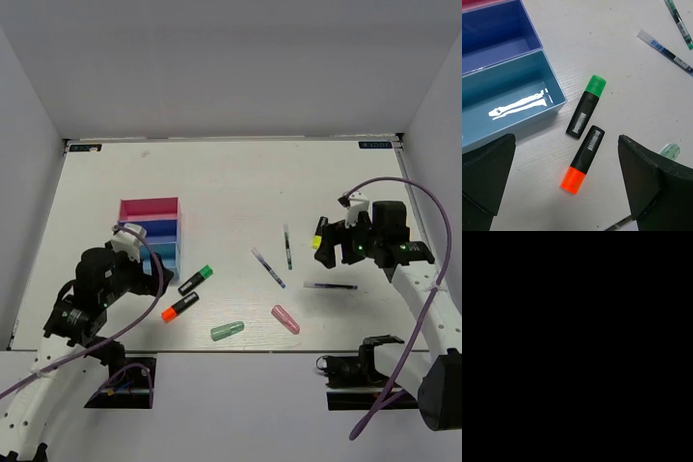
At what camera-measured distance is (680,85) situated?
36.3 centimetres

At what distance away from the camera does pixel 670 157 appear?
1.071 ft

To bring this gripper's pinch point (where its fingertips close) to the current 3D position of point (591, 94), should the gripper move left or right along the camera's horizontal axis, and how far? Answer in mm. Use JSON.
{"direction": "right", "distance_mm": 32}

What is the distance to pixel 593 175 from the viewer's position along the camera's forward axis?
0.294m

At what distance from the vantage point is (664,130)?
1.109ft

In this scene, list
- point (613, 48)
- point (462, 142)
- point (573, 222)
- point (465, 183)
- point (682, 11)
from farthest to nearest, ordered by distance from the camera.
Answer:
point (682, 11) → point (613, 48) → point (573, 222) → point (462, 142) → point (465, 183)

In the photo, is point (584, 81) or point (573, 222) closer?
point (573, 222)

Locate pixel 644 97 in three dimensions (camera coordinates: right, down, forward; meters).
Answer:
(0.120, -0.033, 0.340)

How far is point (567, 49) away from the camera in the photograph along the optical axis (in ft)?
1.050

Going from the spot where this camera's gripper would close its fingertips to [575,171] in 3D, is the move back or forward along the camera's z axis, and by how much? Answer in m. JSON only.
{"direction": "forward", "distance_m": 0.123}

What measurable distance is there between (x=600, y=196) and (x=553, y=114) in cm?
14.6

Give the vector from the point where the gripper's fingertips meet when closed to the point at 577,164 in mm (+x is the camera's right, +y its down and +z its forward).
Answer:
(9, 54, 126)

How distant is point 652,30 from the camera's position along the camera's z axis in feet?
1.212

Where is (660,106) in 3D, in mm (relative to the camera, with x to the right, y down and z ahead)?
(150, -17, 344)

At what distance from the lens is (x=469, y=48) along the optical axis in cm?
27.5

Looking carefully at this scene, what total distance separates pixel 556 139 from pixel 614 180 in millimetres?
112

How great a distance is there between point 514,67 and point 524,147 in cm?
11.6

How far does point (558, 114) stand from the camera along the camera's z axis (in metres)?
0.298

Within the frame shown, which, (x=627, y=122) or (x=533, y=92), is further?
(x=627, y=122)

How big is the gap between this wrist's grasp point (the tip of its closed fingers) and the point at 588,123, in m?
0.160

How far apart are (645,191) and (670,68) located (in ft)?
1.093

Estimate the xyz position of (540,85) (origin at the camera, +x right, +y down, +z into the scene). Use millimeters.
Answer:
(-58, -47, 295)

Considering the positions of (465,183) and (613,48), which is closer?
(465,183)

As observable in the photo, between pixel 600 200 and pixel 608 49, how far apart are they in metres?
0.253

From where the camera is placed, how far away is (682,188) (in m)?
0.062

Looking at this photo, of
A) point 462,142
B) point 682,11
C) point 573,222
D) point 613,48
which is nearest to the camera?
point 462,142

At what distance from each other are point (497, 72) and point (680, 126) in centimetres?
31.8
